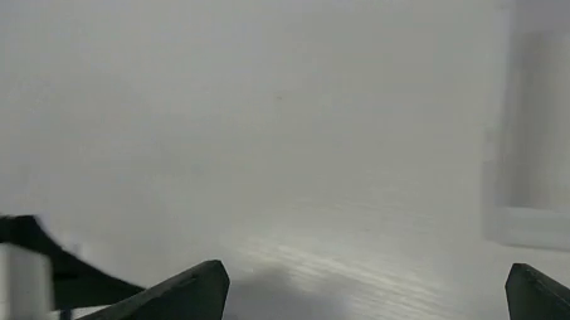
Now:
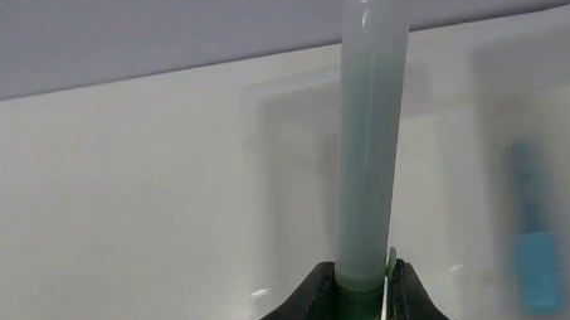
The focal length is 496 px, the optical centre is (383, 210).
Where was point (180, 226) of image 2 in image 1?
[343, 91]
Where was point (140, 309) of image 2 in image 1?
[289, 158]
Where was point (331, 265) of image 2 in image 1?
on the gripper
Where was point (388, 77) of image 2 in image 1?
moved
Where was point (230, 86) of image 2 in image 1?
out of view
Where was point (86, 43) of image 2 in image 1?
out of view
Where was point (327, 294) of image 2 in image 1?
on the gripper
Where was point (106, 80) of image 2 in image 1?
out of view
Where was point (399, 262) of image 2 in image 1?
on the gripper
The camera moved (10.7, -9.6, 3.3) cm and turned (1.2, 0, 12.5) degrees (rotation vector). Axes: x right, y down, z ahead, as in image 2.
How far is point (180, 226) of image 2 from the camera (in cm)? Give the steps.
Same point in image 1: (343, 91)
Lens distortion: small
With the camera's turn undone = (343, 91) rotated by (-1.2, 0, -12.5) degrees = (320, 113)
Shift in x = 320 - 180 = 140 px
Pixels from centre = 320 - 383 = -63 px
Depth = (focal length * move right - pixels from centre * move ahead) / shift = (496 * 10.7 - (-63) * 3.3) / 140 = (5307.2 - (-207.9)) / 140 = 5515.1 / 140 = 39.4 cm
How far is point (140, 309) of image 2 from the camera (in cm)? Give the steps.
Same point in image 1: (289, 158)
Lens distortion: small
With the camera's turn undone = (289, 158) rotated by (-1.2, 0, -12.5) degrees = (281, 190)
Shift in x = 281 - 140 = 141 px
Pixels from centre = 281 - 383 = -102 px
Depth = (focal length * move right - pixels from centre * move ahead) / shift = (496 * 10.7 - (-102) * 3.3) / 141 = (5307.2 - (-336.6)) / 141 = 5643.8 / 141 = 40.0 cm
